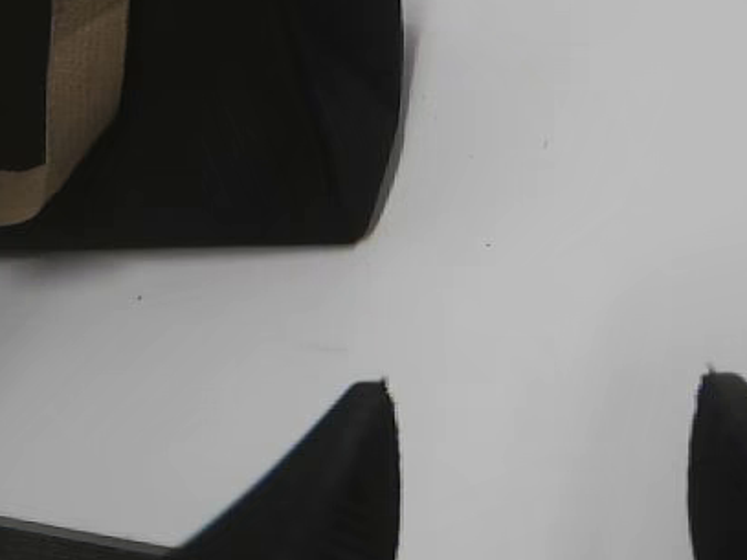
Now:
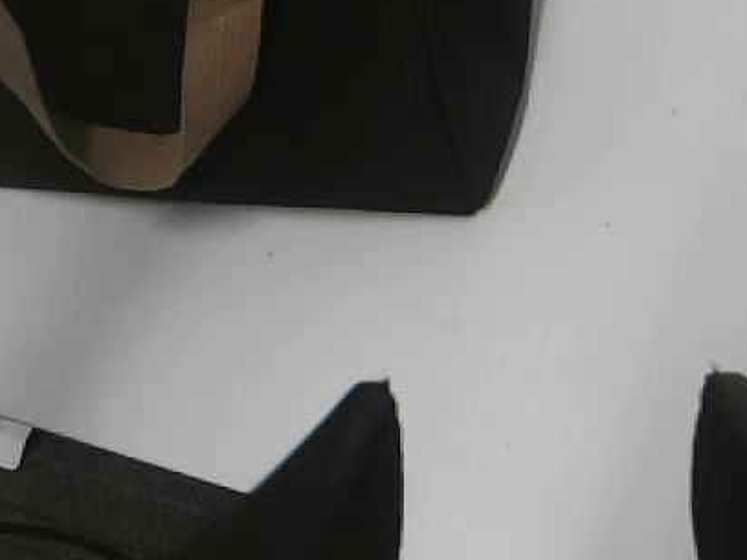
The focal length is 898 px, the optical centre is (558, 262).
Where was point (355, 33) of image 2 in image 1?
[222, 39]
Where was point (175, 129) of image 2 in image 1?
[37, 154]
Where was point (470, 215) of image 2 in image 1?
[350, 245]
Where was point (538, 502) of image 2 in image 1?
[432, 513]
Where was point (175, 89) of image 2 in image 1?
[36, 113]
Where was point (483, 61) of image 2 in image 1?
[354, 85]
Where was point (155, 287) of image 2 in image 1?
[11, 340]
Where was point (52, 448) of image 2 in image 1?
out of view
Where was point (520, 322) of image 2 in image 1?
[405, 341]
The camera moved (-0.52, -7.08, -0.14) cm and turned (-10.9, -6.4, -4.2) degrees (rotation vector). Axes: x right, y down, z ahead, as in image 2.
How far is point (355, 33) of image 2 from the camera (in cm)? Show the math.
Match in image 1: (222, 39)
Lens distortion: small
With the camera's turn undone = (222, 39) rotated by (10.9, 6.4, 4.2) degrees = (337, -164)
Shift in y = -164 - 33 = -197 px
Pixels from centre = -164 - 262 = -426 px
Depth = (focal length * move down - pixels from centre * move ahead) / shift = (898 * (-7.08) - (-426) * (-0.14)) / (-197) = (-6357.84 - 59.64) / (-197) = -6417.48 / (-197) = 32.6 cm
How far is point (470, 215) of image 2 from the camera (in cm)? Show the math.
Match in image 1: (350, 245)
Lens distortion: small
With the camera's turn undone = (350, 245) rotated by (10.9, 6.4, 4.2) degrees = (458, 62)
Shift in y = 62 - 215 = -153 px
Pixels from centre = 62 - 262 = -200 px
Depth = (focal length * move down - pixels from centre * move ahead) / shift = (898 * (-7.08) - (-200) * (-0.14)) / (-153) = (-6357.84 - 28) / (-153) = -6385.84 / (-153) = 41.7 cm
